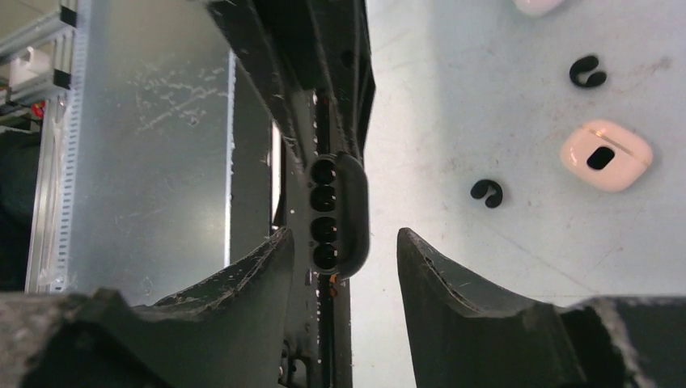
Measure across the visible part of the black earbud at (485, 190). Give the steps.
Physical size ≈ 2.6 cm
Edges: (475, 184), (502, 201)
Size in pixels = √((502 − 475)² + (201 − 184)²) = 32 px
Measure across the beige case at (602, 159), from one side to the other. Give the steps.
Physical size ≈ 4.5 cm
Edges: (588, 182), (623, 128)
Size in pixels = √((623 − 588)² + (182 − 128)²) = 64 px
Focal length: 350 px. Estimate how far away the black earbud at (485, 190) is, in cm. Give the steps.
Depth = focal length × physical size / size in pixels = 350 × 2.6 / 32 = 28.4 cm
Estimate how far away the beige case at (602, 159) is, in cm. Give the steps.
Depth = focal length × physical size / size in pixels = 350 × 4.5 / 64 = 24.6 cm
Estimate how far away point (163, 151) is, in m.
0.487
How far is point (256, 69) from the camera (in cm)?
17.1
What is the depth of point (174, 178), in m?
0.471
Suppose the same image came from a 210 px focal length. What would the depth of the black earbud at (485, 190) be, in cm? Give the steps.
Depth = focal length × physical size / size in pixels = 210 × 2.6 / 32 = 17.1 cm
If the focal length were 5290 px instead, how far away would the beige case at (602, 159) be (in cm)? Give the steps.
Depth = focal length × physical size / size in pixels = 5290 × 4.5 / 64 = 372.0 cm
